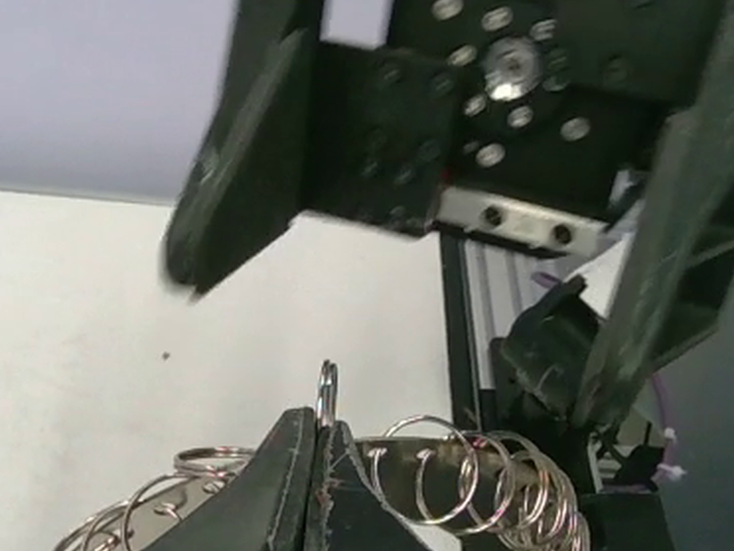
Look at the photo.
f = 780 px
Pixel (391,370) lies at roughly 65.9 centimetres from the camera.
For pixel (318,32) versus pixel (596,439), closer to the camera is pixel (318,32).
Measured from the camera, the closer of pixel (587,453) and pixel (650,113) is pixel (650,113).
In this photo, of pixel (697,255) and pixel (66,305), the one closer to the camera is pixel (697,255).
